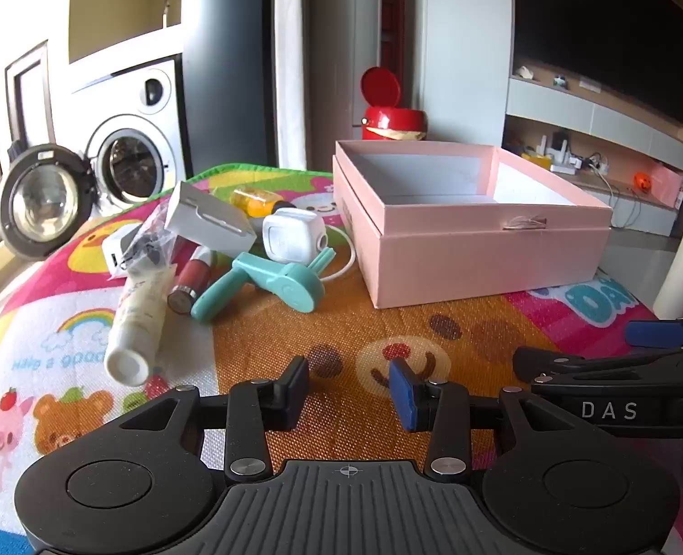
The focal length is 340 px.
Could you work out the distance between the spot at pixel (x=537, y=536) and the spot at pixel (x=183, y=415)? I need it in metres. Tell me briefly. Straight line: 0.082 meters.
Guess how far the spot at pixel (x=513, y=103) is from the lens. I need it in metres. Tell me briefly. It's about 1.405 meters away.
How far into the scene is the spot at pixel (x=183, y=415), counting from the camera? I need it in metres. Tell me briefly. It's 0.074 meters away.
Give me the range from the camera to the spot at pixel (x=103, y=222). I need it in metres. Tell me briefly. It's roughly 0.341 meters from the lens.
